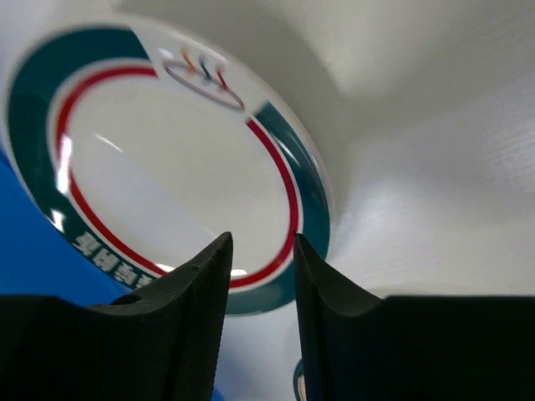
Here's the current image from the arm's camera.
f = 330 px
quick check: the teal-rimmed white plate near x=167, y=167 left or right of the tool tip
Answer: Left
how much further does the gripper need to advance to be level with the teal-rimmed white plate near x=167, y=167
Answer: 2.4 inches
